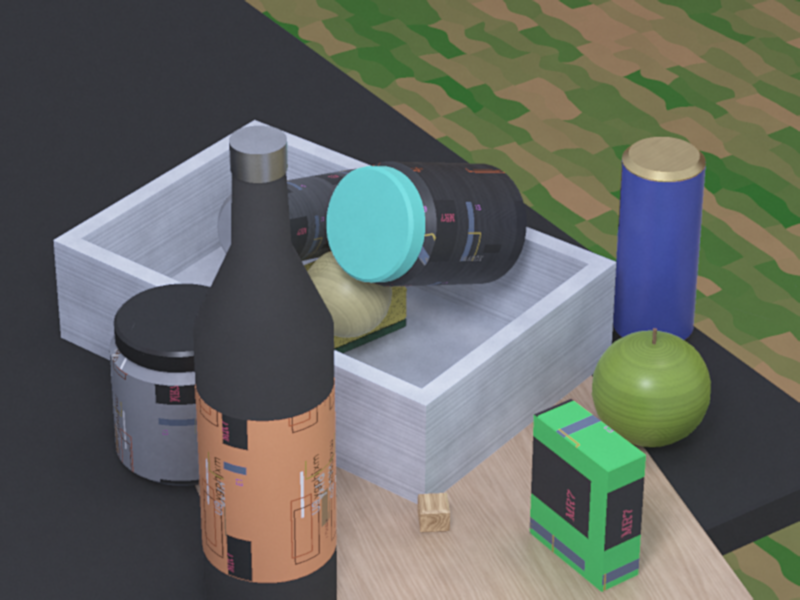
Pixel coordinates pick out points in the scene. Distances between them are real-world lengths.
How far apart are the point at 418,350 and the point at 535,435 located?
0.215m

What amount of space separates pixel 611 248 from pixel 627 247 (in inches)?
74.02

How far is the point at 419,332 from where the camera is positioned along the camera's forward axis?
178.5cm

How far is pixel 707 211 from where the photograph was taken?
3696mm

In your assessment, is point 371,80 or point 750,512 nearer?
point 750,512

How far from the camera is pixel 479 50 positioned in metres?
4.088

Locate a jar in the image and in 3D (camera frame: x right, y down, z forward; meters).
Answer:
(426,223), at (0.016, -0.046, 1.648)

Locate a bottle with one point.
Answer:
(265,399)

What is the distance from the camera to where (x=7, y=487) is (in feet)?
5.404

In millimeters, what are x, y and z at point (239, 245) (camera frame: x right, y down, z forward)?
(-84, -28, 1419)

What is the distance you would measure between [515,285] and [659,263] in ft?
0.324

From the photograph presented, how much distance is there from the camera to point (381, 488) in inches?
64.85

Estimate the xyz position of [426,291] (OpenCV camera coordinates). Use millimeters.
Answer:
(18, -6, 1826)

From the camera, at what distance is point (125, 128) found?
2.019 meters

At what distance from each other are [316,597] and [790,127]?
2.476 metres

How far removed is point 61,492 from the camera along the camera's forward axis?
5.391 feet

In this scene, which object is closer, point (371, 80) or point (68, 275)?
point (68, 275)

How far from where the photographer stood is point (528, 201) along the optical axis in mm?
3717

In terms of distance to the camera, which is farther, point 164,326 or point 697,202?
point 697,202
